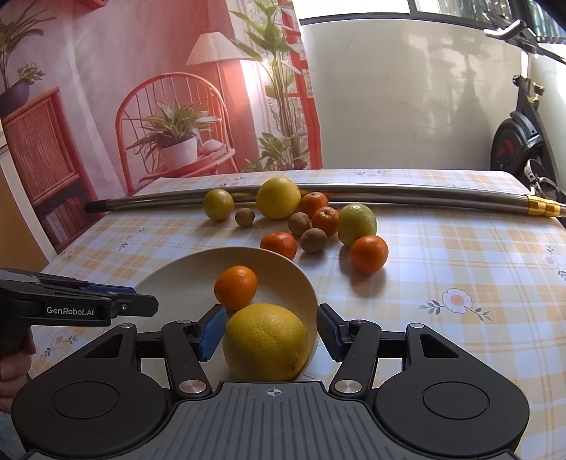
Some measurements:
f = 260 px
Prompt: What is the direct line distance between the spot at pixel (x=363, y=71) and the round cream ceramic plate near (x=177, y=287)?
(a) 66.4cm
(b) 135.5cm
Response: b

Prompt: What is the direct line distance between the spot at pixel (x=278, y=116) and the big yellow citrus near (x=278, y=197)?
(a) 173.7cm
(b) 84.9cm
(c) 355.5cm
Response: b

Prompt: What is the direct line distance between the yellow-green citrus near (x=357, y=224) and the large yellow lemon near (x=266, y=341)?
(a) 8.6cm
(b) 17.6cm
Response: b

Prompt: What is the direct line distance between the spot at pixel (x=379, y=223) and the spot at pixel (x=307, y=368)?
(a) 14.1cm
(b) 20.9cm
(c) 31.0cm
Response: b

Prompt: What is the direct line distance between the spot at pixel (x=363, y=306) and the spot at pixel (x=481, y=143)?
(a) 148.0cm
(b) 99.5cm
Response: a

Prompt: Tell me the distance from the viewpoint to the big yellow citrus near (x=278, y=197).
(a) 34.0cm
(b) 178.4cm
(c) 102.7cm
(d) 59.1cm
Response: a

